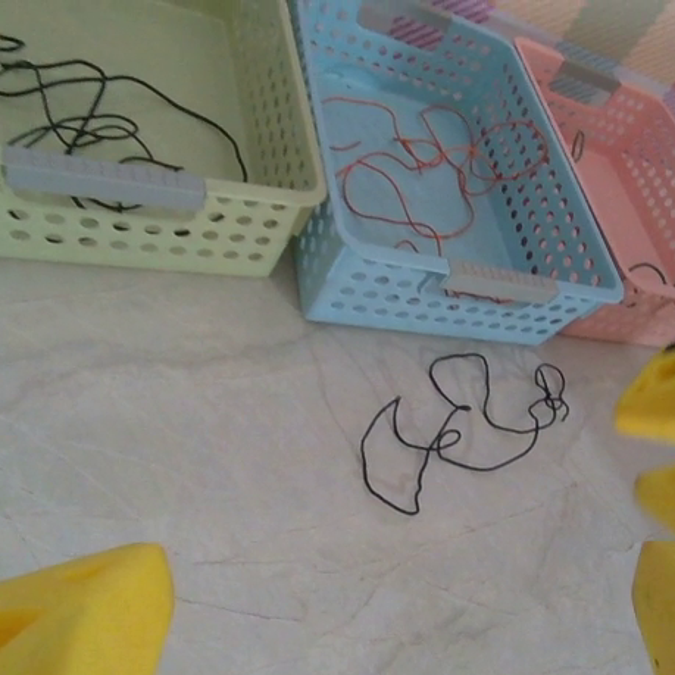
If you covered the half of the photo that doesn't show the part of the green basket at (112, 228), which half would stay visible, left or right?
left
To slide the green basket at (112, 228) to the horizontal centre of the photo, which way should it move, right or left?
right
